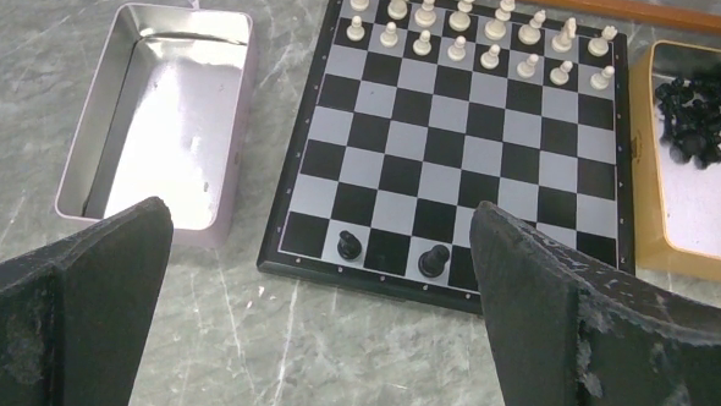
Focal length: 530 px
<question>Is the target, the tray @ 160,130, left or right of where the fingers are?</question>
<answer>left</answer>
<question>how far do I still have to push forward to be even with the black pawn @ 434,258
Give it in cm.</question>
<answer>9.1 centimetres more.</answer>
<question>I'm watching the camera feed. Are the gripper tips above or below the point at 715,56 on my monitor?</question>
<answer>The gripper tips appear below the point at 715,56 in the shot.</answer>
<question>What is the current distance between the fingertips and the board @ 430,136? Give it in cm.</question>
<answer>That's about 30.1 centimetres.</answer>
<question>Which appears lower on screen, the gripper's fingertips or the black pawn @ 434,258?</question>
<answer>In the picture, the black pawn @ 434,258 appears lower than the gripper's fingertips.</answer>
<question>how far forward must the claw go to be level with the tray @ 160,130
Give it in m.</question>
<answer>0.212 metres from the fingertips.</answer>
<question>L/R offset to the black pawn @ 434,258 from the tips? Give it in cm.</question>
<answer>For the black pawn @ 434,258: 7.0 centimetres to the right.</answer>
